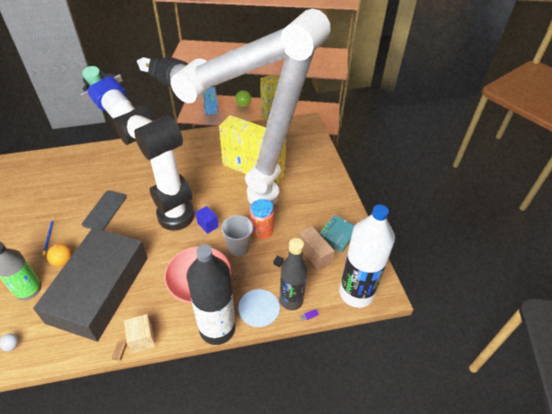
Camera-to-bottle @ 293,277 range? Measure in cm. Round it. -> roughly 99 centimetres
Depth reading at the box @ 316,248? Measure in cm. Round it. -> roughly 115 centimetres
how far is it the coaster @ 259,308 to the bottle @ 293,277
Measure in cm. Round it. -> roughly 16 centimetres
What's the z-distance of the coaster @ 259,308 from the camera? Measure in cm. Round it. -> roughly 109 centimetres
